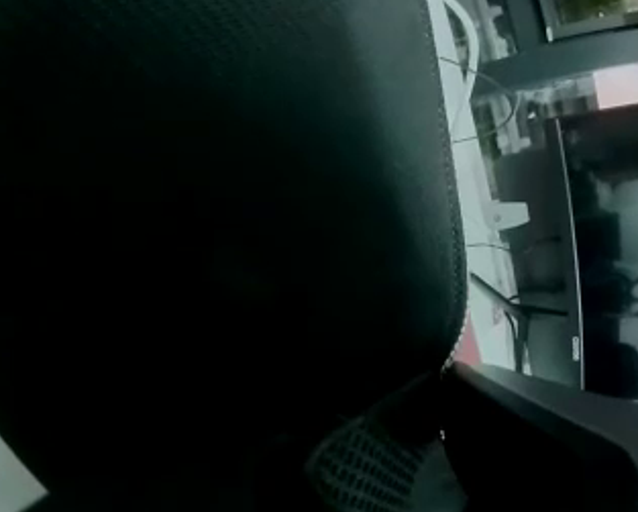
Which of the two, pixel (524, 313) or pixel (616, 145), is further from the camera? Pixel (524, 313).
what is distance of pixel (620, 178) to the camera 0.204 m.
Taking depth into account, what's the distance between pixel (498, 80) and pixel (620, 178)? 0.518 m.
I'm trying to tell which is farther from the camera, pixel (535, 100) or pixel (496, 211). Pixel (535, 100).
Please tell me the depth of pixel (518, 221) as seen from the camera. 0.402 m.
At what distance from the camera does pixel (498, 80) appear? 0.573 m.
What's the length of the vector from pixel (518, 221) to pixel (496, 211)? 0.040 m.
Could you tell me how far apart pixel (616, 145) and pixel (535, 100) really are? 0.485 m.
